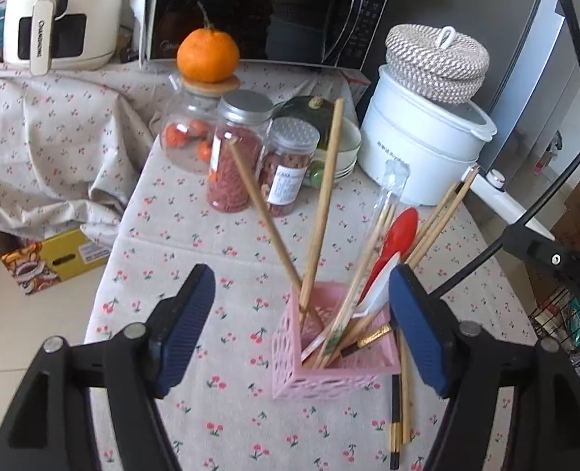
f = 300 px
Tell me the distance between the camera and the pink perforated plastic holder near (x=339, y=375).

Approx. 18 cm.

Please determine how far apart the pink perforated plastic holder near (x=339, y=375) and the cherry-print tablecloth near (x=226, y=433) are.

Approx. 12 cm.

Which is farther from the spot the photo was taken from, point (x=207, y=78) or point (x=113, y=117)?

Point (x=113, y=117).

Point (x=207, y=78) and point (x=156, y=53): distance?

Approx. 13 cm.

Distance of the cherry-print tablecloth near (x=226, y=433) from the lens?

Approx. 21 cm.

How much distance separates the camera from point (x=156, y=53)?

Approx. 36 cm.

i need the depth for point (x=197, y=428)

Approx. 21 cm.

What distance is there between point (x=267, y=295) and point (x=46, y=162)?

Approx. 43 cm.

